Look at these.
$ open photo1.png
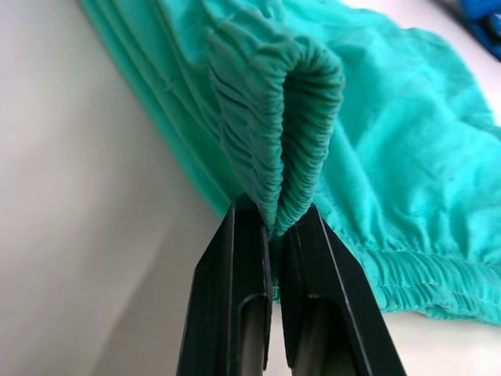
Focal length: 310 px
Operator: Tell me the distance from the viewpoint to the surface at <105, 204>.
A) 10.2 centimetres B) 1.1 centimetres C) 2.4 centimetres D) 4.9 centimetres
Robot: A
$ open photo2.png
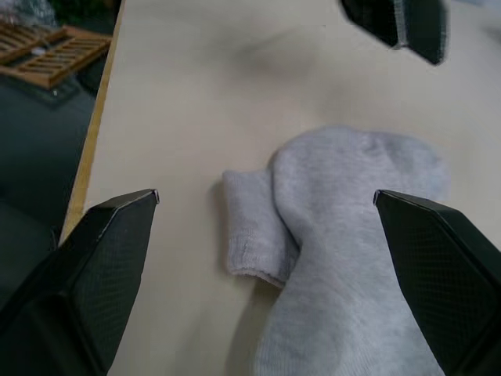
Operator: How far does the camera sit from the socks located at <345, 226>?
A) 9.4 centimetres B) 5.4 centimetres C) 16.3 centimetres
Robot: C
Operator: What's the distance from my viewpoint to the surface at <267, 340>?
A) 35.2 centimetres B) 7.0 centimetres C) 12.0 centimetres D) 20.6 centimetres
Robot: C
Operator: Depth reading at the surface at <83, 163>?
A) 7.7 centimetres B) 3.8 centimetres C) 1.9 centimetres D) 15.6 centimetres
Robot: D
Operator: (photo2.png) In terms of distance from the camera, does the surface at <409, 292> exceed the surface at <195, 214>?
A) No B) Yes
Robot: A
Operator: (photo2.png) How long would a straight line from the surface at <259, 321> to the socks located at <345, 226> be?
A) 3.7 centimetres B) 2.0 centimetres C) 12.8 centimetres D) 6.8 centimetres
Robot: D
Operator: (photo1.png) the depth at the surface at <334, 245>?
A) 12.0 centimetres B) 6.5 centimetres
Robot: B
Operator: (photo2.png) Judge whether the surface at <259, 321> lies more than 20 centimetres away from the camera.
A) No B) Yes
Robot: A
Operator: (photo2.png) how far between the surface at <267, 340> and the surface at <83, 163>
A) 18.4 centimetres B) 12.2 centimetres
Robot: B
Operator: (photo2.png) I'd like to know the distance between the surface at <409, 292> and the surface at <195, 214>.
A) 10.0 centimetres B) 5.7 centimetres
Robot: A
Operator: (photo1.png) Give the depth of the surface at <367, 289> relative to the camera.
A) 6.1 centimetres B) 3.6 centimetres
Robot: A
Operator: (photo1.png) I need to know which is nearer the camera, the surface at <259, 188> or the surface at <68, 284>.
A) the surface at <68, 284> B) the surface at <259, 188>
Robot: B
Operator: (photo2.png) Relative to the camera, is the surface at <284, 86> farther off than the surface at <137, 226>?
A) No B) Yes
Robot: B
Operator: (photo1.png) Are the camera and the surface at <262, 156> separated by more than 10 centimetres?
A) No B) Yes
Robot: A
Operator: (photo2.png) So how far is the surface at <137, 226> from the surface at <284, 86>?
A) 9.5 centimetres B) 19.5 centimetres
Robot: B
